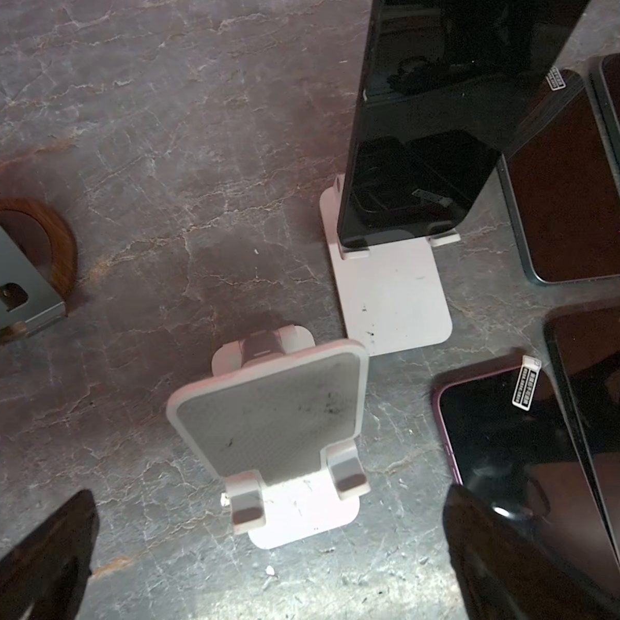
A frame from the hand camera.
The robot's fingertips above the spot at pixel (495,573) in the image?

yes

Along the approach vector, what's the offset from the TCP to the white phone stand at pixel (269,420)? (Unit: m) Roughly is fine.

0.03 metres

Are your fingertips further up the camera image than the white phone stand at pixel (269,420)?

no

